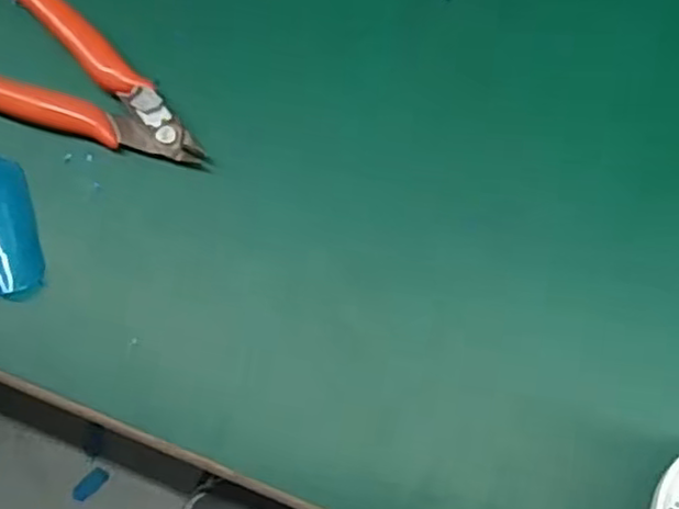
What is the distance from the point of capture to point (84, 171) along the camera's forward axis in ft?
0.914

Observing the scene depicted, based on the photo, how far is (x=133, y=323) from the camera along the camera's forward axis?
0.859 feet

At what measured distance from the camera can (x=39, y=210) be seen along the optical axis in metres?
0.275

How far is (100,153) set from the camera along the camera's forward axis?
27.9 cm

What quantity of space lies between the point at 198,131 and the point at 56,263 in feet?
0.247

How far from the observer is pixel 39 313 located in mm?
263

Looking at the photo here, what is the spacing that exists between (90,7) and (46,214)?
0.282 ft

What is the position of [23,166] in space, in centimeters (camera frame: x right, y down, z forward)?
(-12.5, -3.4, 27.8)

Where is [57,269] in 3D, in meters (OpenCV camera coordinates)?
(-0.109, 0.006, 0.269)

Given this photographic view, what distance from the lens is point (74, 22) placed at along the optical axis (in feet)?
0.927

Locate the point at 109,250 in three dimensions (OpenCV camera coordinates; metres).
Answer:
(-0.089, -0.001, 0.272)

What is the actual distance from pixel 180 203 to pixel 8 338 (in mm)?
81

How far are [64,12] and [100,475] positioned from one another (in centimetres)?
85.1

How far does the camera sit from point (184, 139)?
27.6 centimetres

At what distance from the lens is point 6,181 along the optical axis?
0.915 feet

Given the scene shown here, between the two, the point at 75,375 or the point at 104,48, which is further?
the point at 104,48

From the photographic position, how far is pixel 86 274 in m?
0.269

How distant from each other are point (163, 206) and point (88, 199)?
0.029 metres
